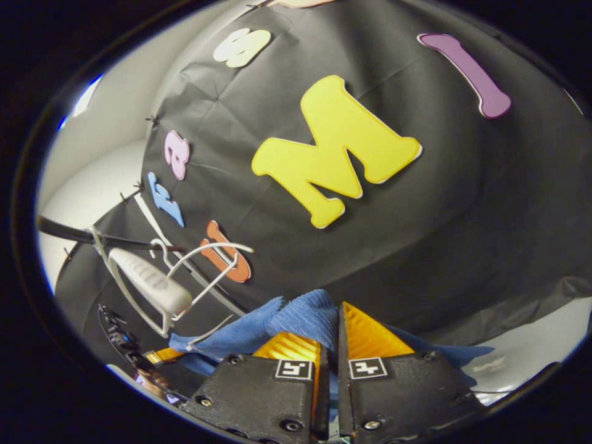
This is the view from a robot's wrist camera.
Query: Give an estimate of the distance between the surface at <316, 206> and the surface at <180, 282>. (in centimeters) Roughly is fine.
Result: 82 cm
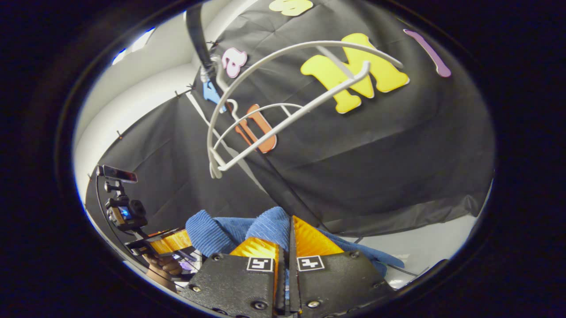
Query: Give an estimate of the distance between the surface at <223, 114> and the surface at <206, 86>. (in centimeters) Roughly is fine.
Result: 31 cm
